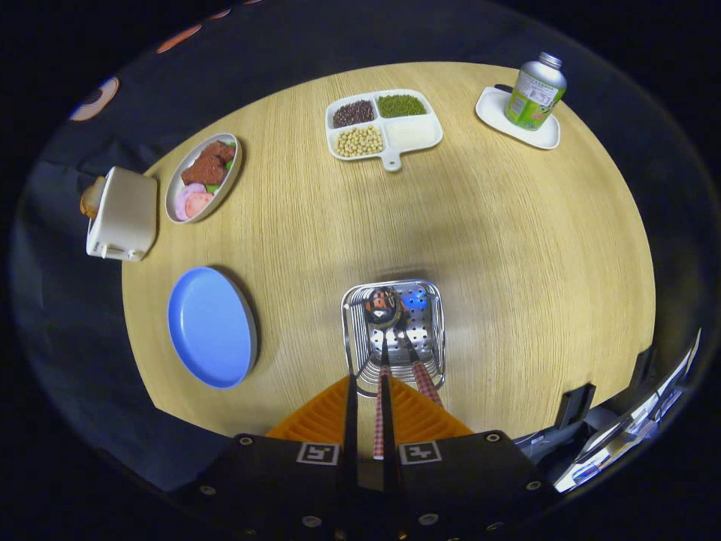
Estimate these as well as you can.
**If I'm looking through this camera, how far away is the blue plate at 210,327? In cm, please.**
It's about 32.5 cm away.

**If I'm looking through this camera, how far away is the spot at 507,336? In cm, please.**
It's about 22.7 cm away.

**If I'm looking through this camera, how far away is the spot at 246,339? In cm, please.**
It's about 30.2 cm away.

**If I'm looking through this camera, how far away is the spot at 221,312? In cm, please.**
It's about 32.0 cm away.

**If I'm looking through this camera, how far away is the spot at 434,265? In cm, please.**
It's about 25.6 cm away.

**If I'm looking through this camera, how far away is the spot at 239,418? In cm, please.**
It's about 30.1 cm away.

